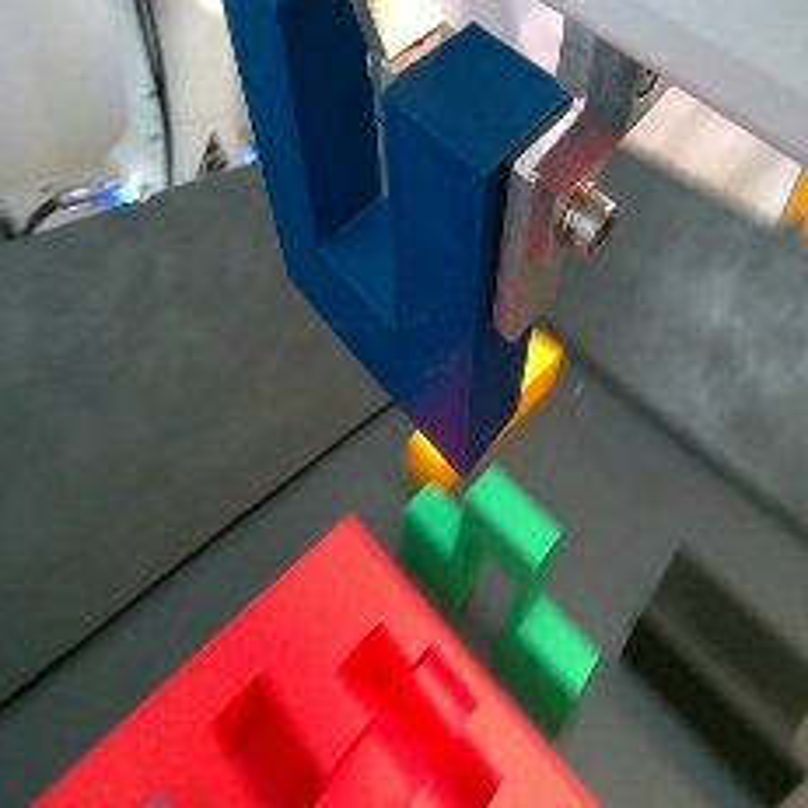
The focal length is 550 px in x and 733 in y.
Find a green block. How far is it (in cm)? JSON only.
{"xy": [543, 659], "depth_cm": 37.4}
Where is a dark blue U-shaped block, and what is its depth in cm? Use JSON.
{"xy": [407, 278], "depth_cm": 14.9}
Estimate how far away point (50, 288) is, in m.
0.368
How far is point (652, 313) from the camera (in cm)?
63.2
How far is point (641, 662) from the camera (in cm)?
41.6
